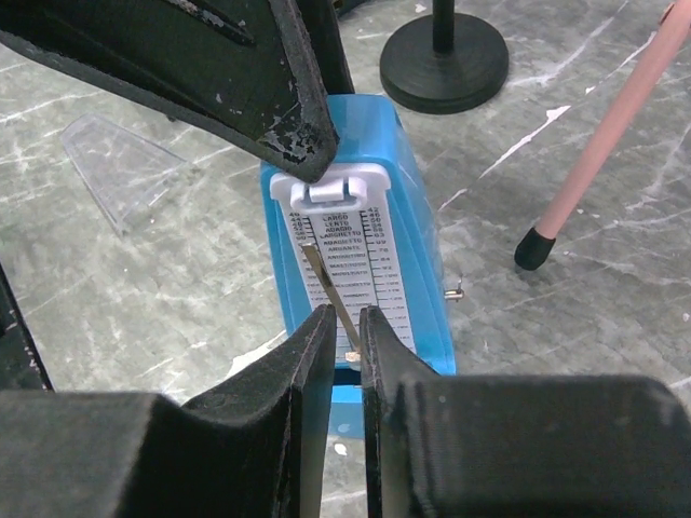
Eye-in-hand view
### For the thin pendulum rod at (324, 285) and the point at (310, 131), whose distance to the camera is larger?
the thin pendulum rod at (324, 285)

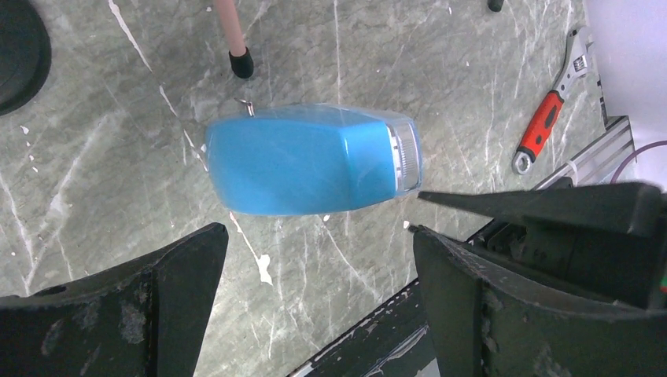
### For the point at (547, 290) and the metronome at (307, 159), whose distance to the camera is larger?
the metronome at (307, 159)

